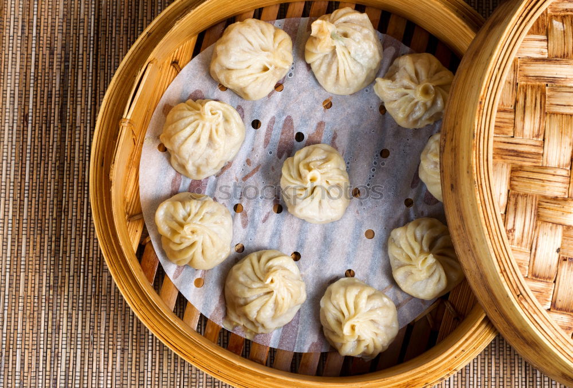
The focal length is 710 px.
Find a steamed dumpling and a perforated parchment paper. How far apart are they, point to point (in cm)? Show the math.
Steamed dumpling: pixel (343, 51), depth ~ 42.5 cm
Perforated parchment paper: pixel (261, 187), depth ~ 43.6 cm
Gap across the image ~ 9.5 cm
Depth gap = 43.6 - 42.5 = 1.1 cm
Distance = sqrt(gap across the image**2 + depth gap**2) = sqrt(9.5**2 + 1.1**2) = 9.6 cm
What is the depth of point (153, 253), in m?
0.428
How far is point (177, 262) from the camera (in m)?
0.422
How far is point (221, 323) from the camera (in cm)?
42.8
